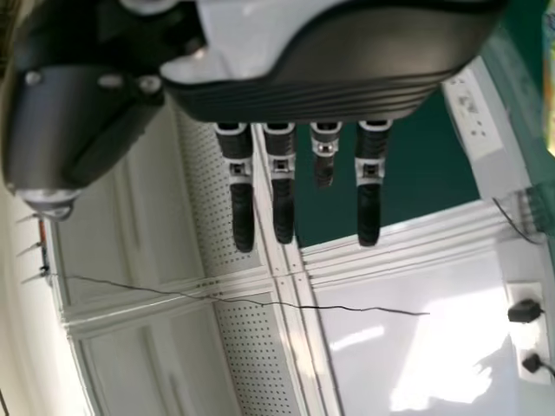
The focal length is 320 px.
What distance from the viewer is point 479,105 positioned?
55.7 cm

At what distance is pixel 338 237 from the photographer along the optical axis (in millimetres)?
807

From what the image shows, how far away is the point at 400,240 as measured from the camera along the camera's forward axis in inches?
28.59

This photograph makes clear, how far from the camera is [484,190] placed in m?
0.607

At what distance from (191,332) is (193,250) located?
27.0 centimetres

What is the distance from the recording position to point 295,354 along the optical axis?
87.0cm

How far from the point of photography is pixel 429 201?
691 millimetres

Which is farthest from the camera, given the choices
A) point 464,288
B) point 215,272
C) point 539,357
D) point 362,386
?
point 215,272

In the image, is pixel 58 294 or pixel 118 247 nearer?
pixel 58 294

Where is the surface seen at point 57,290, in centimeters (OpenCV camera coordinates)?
(-62.6, 23.2, 68.3)

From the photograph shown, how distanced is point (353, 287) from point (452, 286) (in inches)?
9.50

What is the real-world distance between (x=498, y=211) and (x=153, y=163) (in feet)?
3.283

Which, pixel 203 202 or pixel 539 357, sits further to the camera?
pixel 203 202

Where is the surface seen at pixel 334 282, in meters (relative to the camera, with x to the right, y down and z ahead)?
(0.087, 0.210, 0.815)

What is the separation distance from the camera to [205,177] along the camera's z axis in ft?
3.433

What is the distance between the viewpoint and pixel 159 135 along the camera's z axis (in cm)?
105.7

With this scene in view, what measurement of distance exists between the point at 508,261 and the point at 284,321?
0.608 m

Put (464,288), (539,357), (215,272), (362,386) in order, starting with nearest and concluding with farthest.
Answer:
(539,357), (464,288), (362,386), (215,272)

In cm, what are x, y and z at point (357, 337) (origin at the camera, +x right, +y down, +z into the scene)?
(14.6, 34.8, 77.9)

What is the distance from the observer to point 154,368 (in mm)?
824

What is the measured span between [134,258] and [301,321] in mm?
519

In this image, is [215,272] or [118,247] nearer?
[118,247]

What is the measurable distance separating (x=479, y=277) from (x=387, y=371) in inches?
12.94
